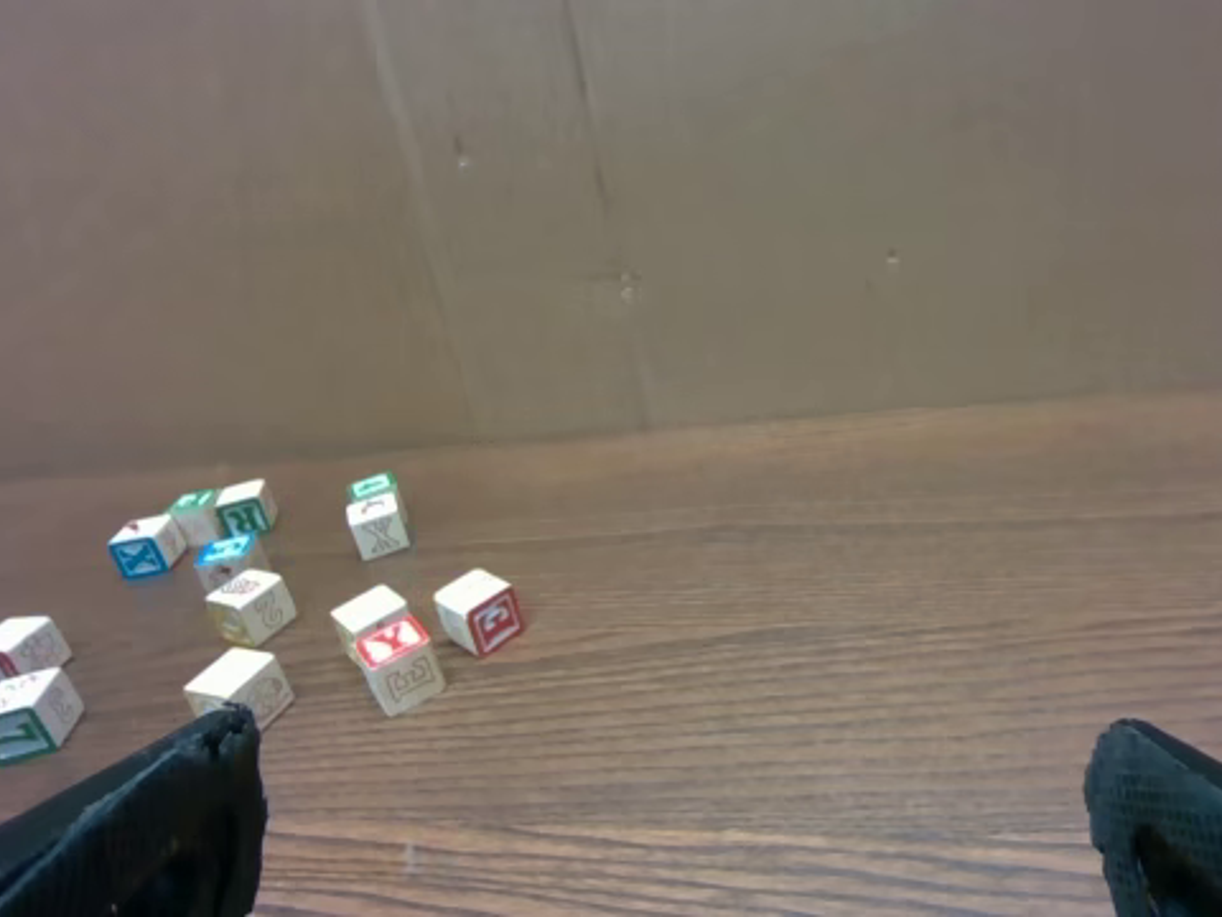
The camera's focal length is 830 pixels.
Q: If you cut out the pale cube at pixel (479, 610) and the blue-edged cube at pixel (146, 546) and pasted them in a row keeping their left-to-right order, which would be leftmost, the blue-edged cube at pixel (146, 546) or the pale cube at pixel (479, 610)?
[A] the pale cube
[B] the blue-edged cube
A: [B] the blue-edged cube
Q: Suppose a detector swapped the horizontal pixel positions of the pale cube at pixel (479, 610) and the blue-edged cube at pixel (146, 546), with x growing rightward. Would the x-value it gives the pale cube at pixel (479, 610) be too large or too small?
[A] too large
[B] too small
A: [B] too small
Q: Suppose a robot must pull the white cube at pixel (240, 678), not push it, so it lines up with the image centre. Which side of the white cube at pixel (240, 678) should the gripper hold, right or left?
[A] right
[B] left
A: [A] right
